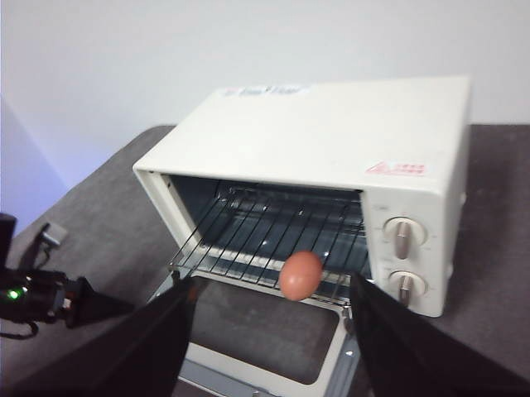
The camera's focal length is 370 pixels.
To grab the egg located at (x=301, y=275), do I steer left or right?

right

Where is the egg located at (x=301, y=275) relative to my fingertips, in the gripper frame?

3.2 cm to the right, 15.8 cm down, 25.0 cm forward

